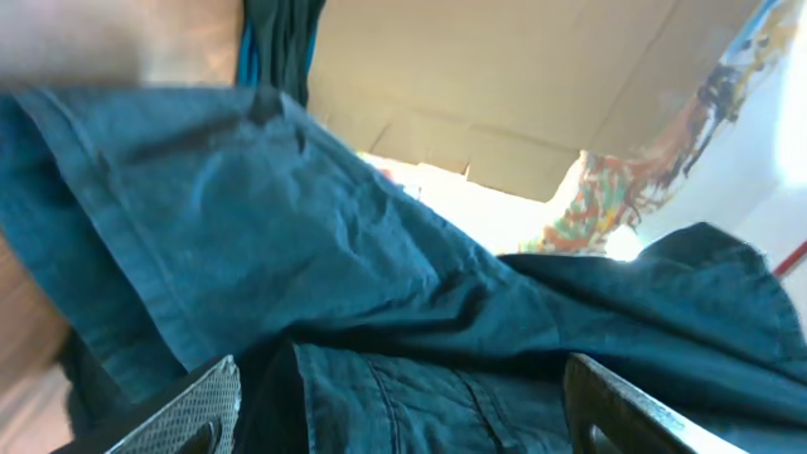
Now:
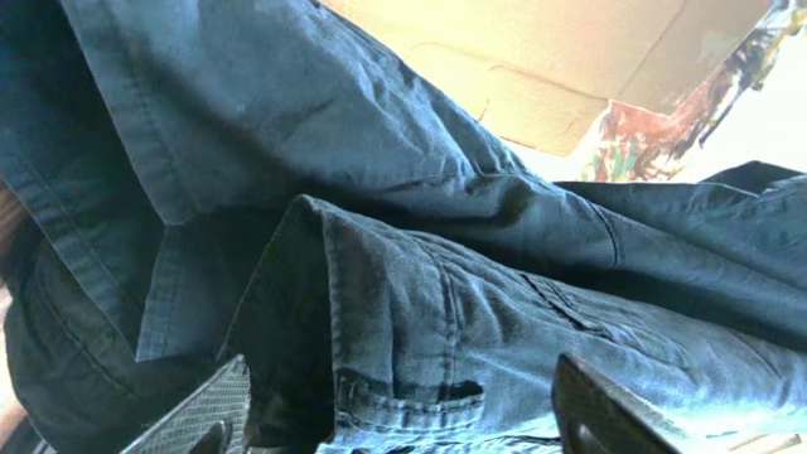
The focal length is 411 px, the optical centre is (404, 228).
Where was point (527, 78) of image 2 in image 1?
[503, 135]
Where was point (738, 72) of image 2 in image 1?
[712, 106]
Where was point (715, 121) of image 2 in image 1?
[697, 151]
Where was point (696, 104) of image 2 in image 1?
[676, 136]
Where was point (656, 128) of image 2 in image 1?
[641, 160]
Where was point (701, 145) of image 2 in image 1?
[686, 175]
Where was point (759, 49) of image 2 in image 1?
[729, 85]
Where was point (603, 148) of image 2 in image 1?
[592, 181]
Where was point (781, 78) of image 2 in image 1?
[753, 110]
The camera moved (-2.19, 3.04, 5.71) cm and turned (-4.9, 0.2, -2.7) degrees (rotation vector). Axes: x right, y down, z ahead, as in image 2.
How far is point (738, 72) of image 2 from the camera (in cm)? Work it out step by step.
Same point in image 1: (712, 106)
Lens distortion: small
Without the rotation = (712, 106) rotated by (4.9, -0.2, 2.7) degrees = (725, 82)
Shift in x = 725 − 738 = -13 px
Pixels from centre = 725 − 404 = 321 px
Depth = (focal length × move right − pixels from centre × move ahead) ÷ shift = (411 × (-2.19) − 321 × 5.71) ÷ (-13) = (-900.09 − 1832.91) ÷ (-13) = -2733 ÷ (-13) = 210.2 cm
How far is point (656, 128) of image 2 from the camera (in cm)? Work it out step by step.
Same point in image 1: (641, 160)
Lens distortion: small
Without the rotation = (641, 160) rotated by (4.9, -0.2, 2.7) degrees = (647, 135)
Shift in x = 647 − 656 = -9 px, too small to triangulate
Estimated depth ≈ 232.5 cm
